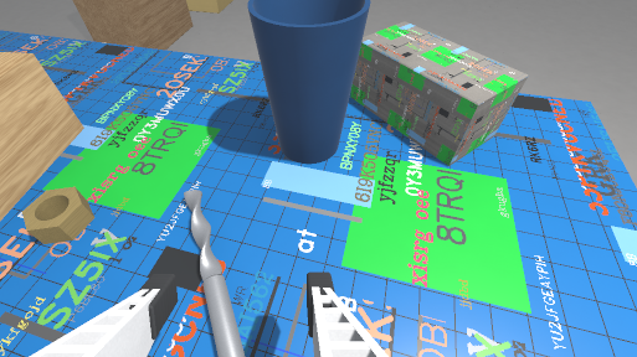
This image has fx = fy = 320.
- depth at the nut at (52, 208): 20.2 cm
- measured depth of the cup at (308, 60): 17.0 cm
- sensor-to-spot at (42, 308) distance: 16.8 cm
- the box at (433, 89) depth value: 22.4 cm
- Distance (the cup at (308, 60), the nut at (52, 208)): 19.7 cm
- the spot at (407, 158) z-depth: 25.1 cm
- measured depth of the spot at (466, 350): 16.4 cm
- point-to-point distance the spot at (496, 329)–the box at (433, 89): 14.9 cm
